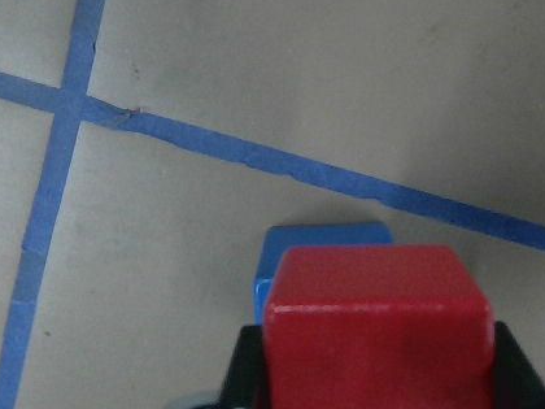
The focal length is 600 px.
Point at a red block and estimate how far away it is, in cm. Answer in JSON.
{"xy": [380, 333], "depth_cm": 13.0}
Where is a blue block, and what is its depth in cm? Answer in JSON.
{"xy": [282, 236], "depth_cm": 23.0}
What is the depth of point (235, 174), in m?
0.23
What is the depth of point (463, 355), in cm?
13.0
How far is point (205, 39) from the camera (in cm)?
22.5
